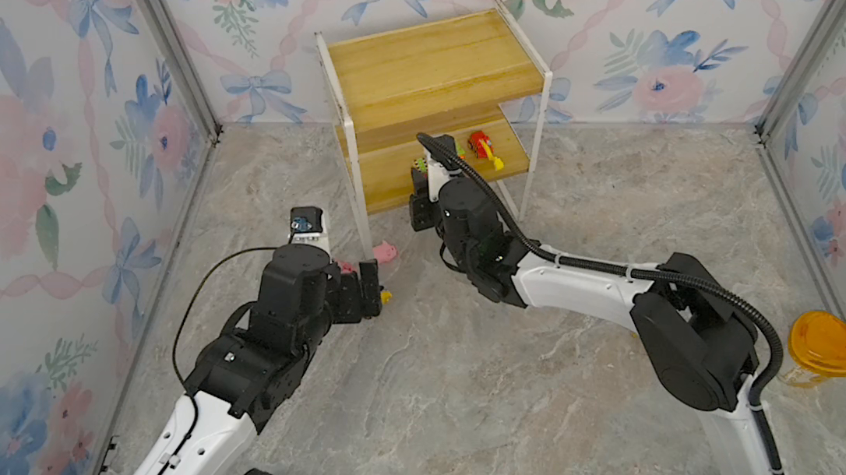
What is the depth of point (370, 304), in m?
0.707
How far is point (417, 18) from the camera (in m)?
1.069
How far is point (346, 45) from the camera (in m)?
0.881
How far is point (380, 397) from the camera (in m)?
0.879
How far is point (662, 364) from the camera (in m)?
0.560
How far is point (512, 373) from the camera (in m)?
0.905
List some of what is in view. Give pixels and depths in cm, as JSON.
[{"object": "left thin black cable", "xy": [228, 257], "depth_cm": 61.5}]
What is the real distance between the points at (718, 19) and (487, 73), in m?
0.517
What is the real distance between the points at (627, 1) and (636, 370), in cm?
63.8
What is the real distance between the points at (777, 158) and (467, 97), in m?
0.810
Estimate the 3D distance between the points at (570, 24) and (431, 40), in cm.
32.3
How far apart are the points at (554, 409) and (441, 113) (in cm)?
47.1
